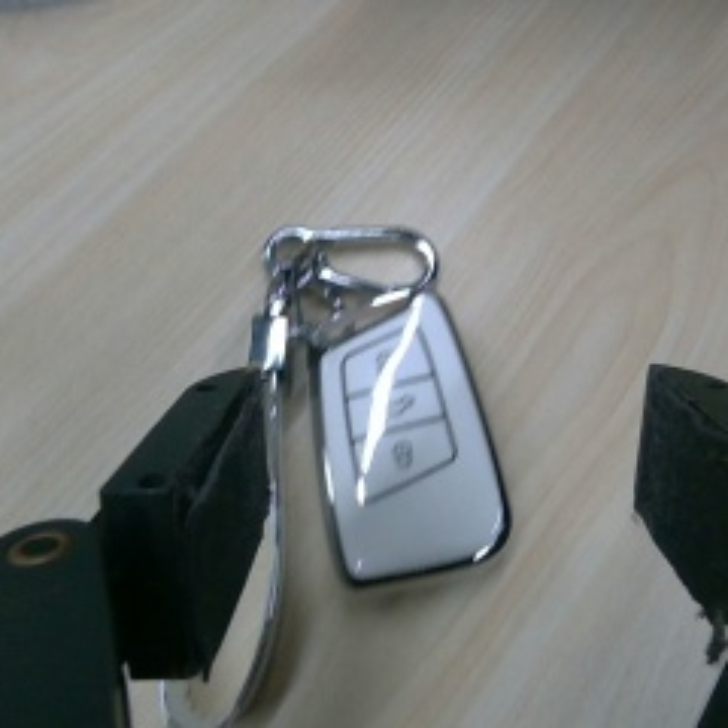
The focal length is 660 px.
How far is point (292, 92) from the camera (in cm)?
20.1
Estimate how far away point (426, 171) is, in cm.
19.2
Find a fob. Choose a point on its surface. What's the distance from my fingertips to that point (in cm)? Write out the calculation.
Where the fingertips would meet: pixel (459, 408), depth ≈ 11.4 cm
Fob: pixel (420, 514), depth ≈ 14.0 cm
Forward = object depth - fingertip depth = 14.0 - 11.4 = 2.6 cm
Right of the fingertips ≈ -0.6 cm
Down from the fingertips ≈ 2.4 cm
Straight-line distance = √(forward² + right² + down²) = √(2.6² + (-0.6)² + 2.4²) = 3.6 cm
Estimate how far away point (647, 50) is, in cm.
21.7
